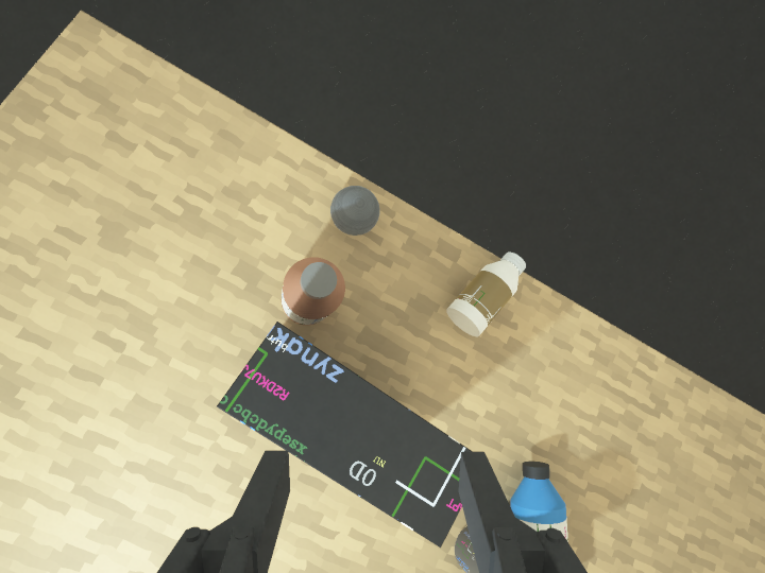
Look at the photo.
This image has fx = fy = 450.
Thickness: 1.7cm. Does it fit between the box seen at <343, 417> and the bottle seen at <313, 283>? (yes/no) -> Yes.
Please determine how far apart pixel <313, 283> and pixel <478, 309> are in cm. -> 21.8cm.
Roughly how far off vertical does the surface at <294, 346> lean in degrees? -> 90 deg.
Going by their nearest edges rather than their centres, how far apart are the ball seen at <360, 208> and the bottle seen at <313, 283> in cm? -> 5.6cm.
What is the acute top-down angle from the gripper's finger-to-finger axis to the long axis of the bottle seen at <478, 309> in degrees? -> 47 deg.
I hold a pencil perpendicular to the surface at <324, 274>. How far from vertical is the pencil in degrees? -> 0 deg.
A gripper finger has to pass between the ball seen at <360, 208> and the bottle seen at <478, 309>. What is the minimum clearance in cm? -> 12.9cm.
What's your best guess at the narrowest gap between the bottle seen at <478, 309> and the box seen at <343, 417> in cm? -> 12.9cm.
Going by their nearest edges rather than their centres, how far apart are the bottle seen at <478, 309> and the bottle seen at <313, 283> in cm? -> 13.5cm.
